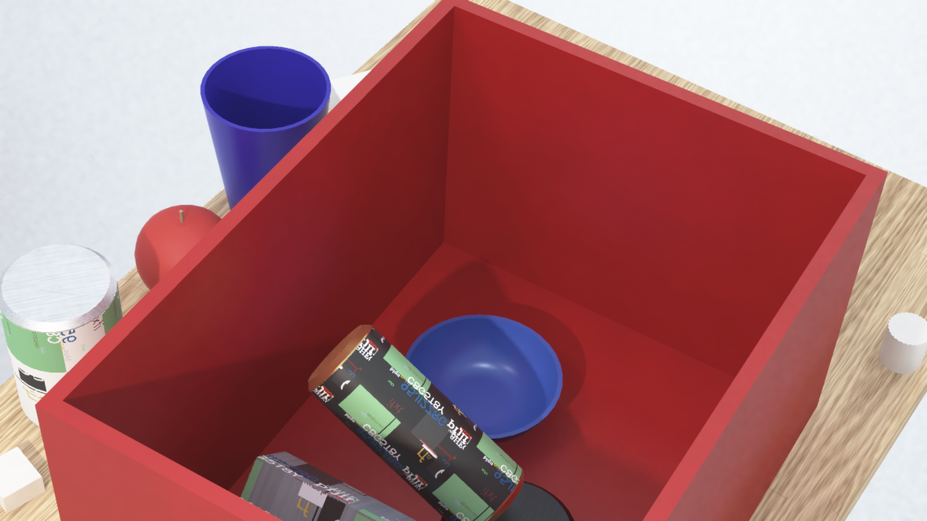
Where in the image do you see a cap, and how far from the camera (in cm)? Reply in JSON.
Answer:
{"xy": [904, 343], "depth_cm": 117.8}

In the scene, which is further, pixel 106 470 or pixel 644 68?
pixel 644 68

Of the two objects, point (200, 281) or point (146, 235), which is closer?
point (200, 281)

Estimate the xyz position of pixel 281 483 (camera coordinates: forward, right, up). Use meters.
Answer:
(1.009, -0.106, -0.129)

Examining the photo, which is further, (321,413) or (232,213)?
(321,413)

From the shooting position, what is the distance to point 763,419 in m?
0.98

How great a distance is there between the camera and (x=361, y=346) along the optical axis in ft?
3.29

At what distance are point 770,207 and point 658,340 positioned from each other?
0.17 meters

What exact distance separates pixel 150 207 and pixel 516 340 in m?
1.43

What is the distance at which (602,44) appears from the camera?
1.43 metres

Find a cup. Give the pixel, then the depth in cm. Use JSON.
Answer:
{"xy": [261, 103], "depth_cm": 126.3}

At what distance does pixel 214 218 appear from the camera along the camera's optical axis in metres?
1.19

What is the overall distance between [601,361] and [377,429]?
237 millimetres

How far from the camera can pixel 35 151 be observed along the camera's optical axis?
257.9cm

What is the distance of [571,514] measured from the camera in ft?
3.62

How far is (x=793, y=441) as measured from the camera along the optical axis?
44.96 inches

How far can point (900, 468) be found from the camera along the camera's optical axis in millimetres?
2242

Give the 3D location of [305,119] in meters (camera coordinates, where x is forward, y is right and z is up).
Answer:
(1.185, -0.108, 0.096)

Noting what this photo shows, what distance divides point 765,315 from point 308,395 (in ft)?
1.00
